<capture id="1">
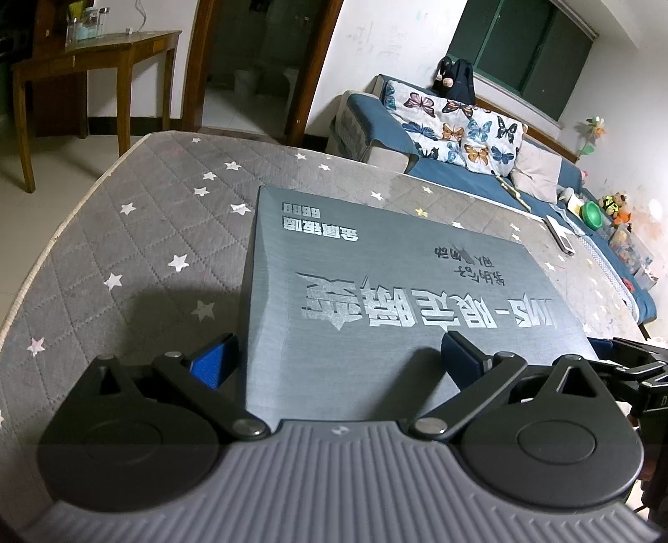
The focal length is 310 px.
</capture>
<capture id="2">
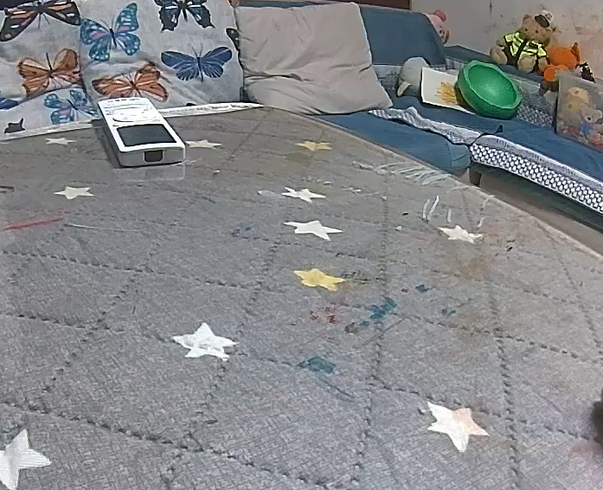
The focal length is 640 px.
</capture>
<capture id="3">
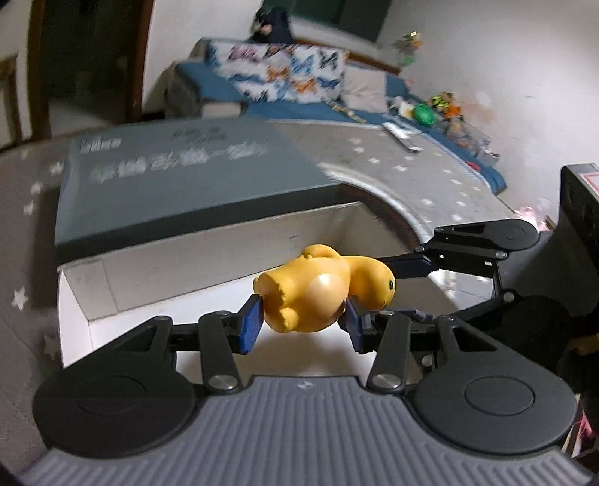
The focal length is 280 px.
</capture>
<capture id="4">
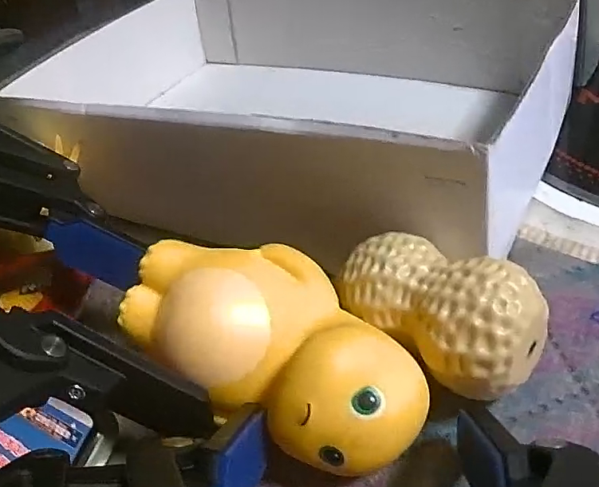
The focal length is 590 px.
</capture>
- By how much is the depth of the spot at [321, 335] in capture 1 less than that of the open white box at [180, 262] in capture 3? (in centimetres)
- 6.1 cm
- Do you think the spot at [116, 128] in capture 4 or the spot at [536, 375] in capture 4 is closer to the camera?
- the spot at [536, 375] in capture 4
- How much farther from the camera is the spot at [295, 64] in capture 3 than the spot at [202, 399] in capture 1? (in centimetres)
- 169.8 cm
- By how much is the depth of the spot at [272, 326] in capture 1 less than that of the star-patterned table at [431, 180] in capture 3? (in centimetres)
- 45.5 cm
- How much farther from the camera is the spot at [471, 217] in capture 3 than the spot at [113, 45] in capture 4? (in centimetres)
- 15.4 cm
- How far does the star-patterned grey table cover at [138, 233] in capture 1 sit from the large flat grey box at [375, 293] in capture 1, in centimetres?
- 30.3 cm
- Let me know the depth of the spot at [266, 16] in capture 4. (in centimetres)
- 39.0 cm
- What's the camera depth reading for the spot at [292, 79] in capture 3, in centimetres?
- 179.9 cm
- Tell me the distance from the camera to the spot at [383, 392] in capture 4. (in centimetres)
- 13.3 cm
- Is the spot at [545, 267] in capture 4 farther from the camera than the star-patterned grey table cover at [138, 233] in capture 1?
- no
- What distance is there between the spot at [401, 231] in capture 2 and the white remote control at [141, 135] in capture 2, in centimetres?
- 19.7 cm
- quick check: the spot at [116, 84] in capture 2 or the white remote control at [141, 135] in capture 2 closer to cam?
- the white remote control at [141, 135] in capture 2
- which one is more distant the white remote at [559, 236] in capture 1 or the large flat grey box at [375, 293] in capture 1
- the white remote
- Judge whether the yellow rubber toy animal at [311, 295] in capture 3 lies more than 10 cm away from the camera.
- yes
